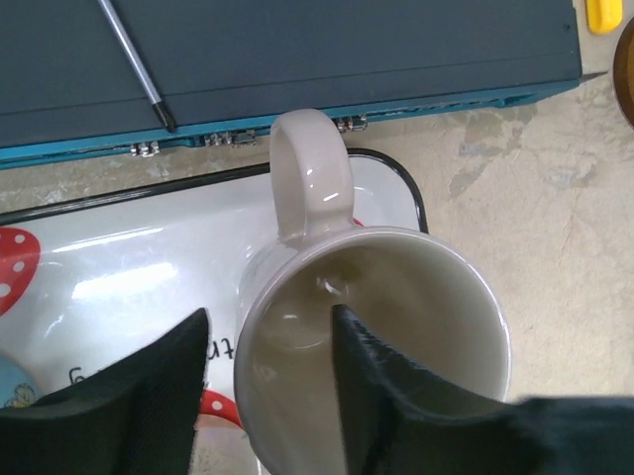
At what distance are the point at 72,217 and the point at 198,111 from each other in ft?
0.310

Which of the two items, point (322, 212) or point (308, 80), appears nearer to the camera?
point (322, 212)

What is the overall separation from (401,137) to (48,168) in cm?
21.6

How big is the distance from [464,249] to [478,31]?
0.136 m

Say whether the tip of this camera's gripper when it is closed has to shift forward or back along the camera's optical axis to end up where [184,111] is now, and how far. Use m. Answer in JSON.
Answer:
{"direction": "forward", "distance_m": 0.062}

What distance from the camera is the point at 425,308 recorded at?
0.551 feet

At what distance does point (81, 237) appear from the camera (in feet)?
0.770

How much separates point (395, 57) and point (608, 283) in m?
0.238

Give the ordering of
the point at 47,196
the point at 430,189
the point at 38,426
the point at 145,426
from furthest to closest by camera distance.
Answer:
1. the point at 430,189
2. the point at 47,196
3. the point at 145,426
4. the point at 38,426

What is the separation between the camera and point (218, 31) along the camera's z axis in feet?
0.693

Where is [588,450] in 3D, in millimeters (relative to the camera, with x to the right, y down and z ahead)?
(20, 16, 31)

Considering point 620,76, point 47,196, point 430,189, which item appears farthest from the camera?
point 620,76

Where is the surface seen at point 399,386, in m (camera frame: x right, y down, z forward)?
(0.015, 0.027, 0.079)

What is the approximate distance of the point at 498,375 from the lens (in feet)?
0.465

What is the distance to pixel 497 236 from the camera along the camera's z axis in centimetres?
30.3

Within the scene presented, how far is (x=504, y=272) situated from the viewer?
0.305m

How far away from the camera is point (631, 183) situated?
1.072 feet

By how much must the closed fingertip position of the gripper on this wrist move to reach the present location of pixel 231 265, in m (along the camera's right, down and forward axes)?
(-0.037, -0.009, 0.110)

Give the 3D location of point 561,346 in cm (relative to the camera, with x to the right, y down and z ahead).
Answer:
(17.9, 8.0, 31.9)

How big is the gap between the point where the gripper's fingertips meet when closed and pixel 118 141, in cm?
12.4

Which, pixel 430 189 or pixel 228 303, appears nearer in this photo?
pixel 228 303

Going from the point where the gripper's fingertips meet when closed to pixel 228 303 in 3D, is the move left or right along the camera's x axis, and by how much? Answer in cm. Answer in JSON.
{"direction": "left", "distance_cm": 3.9}

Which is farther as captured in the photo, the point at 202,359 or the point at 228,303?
the point at 228,303

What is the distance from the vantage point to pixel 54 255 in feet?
0.765

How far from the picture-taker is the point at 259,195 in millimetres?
256

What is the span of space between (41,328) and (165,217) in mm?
95

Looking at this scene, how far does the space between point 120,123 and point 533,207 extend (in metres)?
0.273
